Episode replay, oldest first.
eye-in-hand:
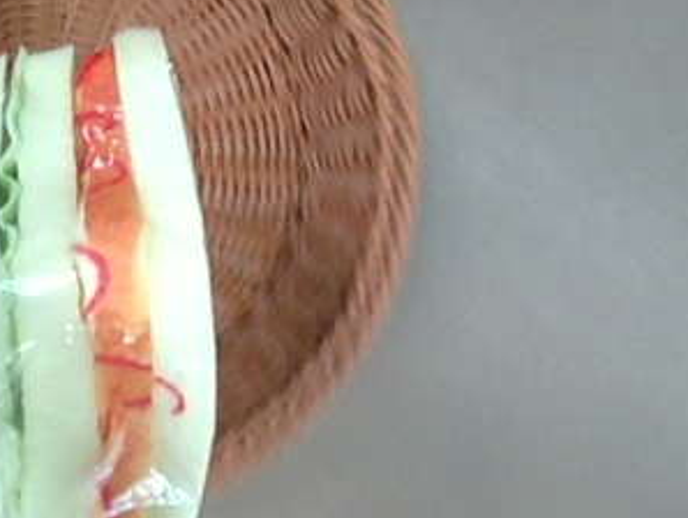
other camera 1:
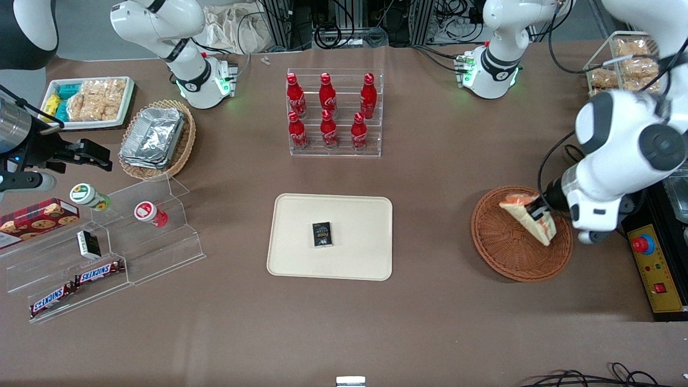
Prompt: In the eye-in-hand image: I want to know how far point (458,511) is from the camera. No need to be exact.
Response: 45 centimeters.

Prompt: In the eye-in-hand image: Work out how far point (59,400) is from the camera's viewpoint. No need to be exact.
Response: 12 centimeters.

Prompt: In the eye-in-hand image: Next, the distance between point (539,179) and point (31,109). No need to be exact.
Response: 32 centimeters.

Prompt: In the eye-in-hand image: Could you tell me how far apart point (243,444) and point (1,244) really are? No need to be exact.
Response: 26 centimeters.

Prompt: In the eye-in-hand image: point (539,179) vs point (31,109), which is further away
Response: Point (539,179).

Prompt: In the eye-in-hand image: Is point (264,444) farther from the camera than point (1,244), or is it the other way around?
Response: Point (264,444).

